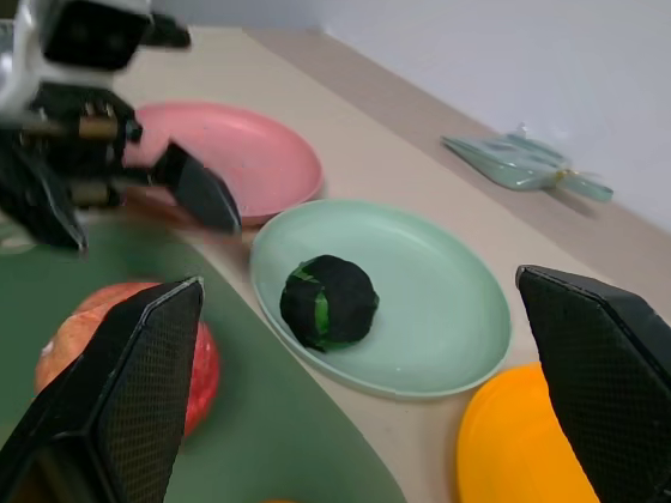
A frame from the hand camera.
From where this photo was taken, how far away is the surface at x=30, y=132? I need it in inches. Round it. Digits only.
8

From where this photo was taken, how far away is the surface at x=35, y=127? I need it in inches. Round it. Digits only.
8

From where this photo was taken, how far away is the surface at x=575, y=158? I need it in inches. Round it. Digits only.
26

